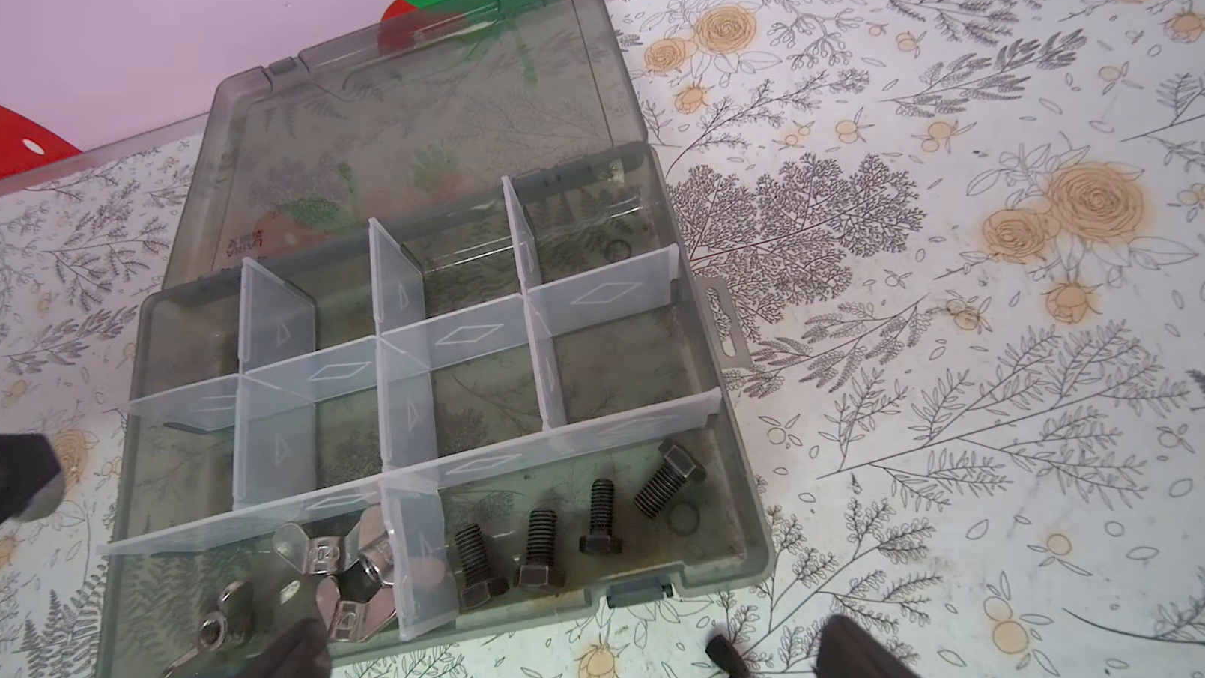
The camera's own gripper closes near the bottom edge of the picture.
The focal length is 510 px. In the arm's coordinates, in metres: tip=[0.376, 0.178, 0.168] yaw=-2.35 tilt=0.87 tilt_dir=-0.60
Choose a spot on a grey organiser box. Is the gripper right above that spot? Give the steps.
Grey organiser box: pixel (464, 359)
Where the gripper would land: (628, 613)
Error right in the image ≈ -0.090 m
Error up in the image ≈ 0.119 m
Image right, in the arm's axes = (cos(yaw), sin(yaw)) = (cos(-2.35), sin(-2.35)) = (-0.703, -0.711)
Image up, in the arm's axes = (-sin(yaw), cos(yaw)) = (0.711, -0.703)
Move = error right × image right + error up × image up = -0.090 × (-0.703, -0.711) + 0.119 × (0.711, -0.703) = (0.148, -0.020) m
Goal = tip + move = (0.376, 0.178) + (0.148, -0.020) = (0.524, 0.158) m
Length of the move = √(0.148² + (-0.020)²) = 0.149 m
Lined up (within 0.02 m)? 0.149 ≥ 0.02, so no
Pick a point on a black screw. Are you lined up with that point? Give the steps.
Black screw: pixel (599, 543)
Where the gripper would land: (628, 613)
Error right in the image ≈ -0.013 m
Error up in the image ≈ 0.025 m
Image right, in the arm's axes = (cos(yaw), sin(yaw)) = (cos(-2.35), sin(-2.35)) = (-0.703, -0.711)
Image up, in the arm's axes = (-sin(yaw), cos(yaw)) = (0.711, -0.703)
Move = error right × image right + error up × image up = -0.013 × (-0.703, -0.711) + 0.025 × (0.711, -0.703) = (0.027, -0.008) m
Goal = tip + move = (0.376, 0.178) + (0.027, -0.008) = (0.403, 0.170) m
Length of the move = √(0.027² + (-0.008)²) = 0.028 m
Lined up (within 0.02 m)? 0.028 ≥ 0.02, so no
